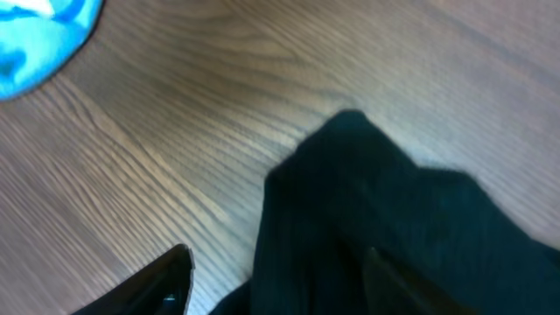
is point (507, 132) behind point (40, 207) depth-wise No
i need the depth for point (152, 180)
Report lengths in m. 0.206 m
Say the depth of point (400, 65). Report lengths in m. 0.199 m
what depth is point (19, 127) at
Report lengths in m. 0.226 m
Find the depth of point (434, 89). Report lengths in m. 0.194 m
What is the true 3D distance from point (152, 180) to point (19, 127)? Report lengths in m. 0.126 m
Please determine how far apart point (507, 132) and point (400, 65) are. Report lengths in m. 0.082 m
